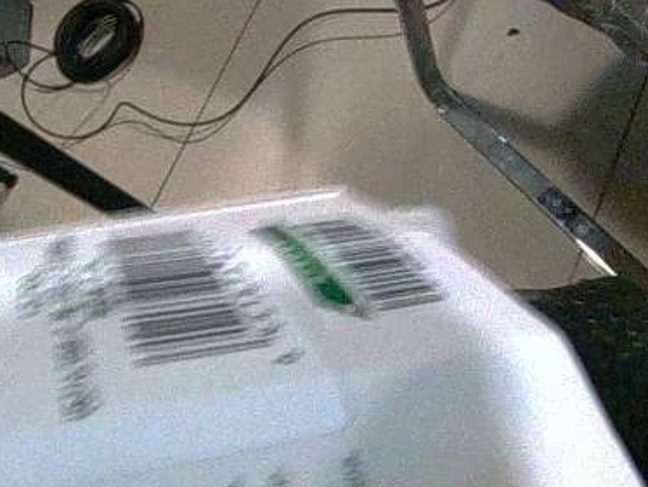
The point at [641, 420] appears at a camera distance of 2.6 inches.
The z-distance from the camera to the point at [236, 361] is 2.4 inches.
The distance from the camera to the point at [70, 163] is 19.6 inches.
Looking through the camera, the point at [442, 106] is about 32.0 inches away.
distance from the point at [236, 361] to the point at [87, 311] is roughly 0.6 inches
Behind the point at [87, 311], at a greater camera distance, sits the point at [115, 104], by 39.0 inches.
The point at [442, 106] lies at a distance from the point at [641, 420] of about 30.5 inches.
In this image, the depth of the point at [614, 136] is roughly 29.0 inches.
